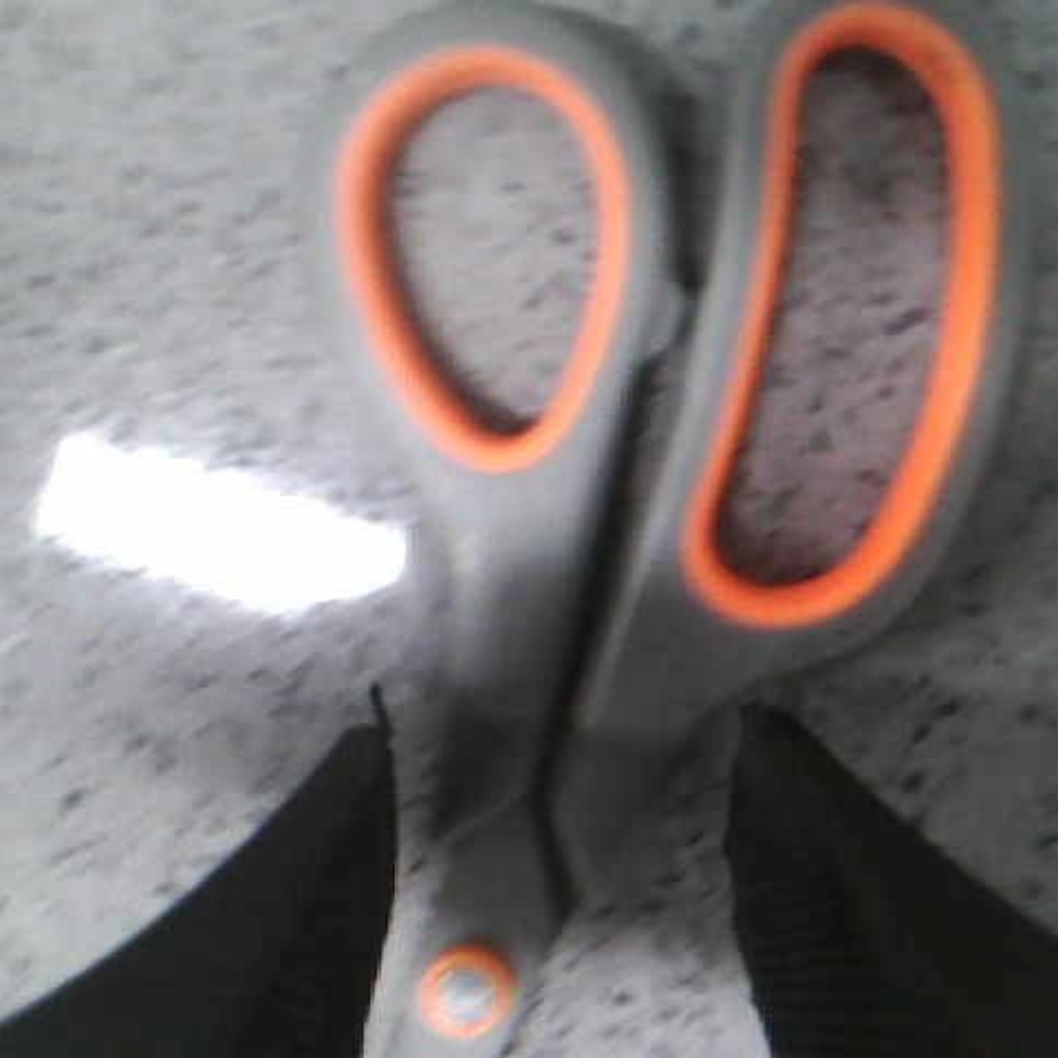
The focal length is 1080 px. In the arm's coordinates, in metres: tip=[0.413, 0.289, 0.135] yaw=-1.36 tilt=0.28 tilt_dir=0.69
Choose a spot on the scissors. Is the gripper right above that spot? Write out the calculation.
Scissors: at (602, 633)
Spot straight below the gripper: (581, 785)
Gap right in the image ≈ 0.003 m
Gap up in the image ≈ 0.017 m
Image right, in the arm's axes = (cos(yaw), sin(yaw)) = (cos(-1.36), sin(-1.36)) = (0.209, -0.978)
Image up, in the arm's axes = (-sin(yaw), cos(yaw)) = (0.978, 0.209)
Move = gap right * image right + gap up * image up = 0.003 * (0.209, -0.978) + 0.017 * (0.978, 0.209) = (0.017, 0.001) m
Goal = tip + move = (0.413, 0.289) + (0.017, 0.001) = (0.430, 0.290) m
Distance to move = sqrt(0.017^2 + 0.001^2) = 0.017 m
Lined up (within 0.02 m)? 0.017 < 0.02, so yes
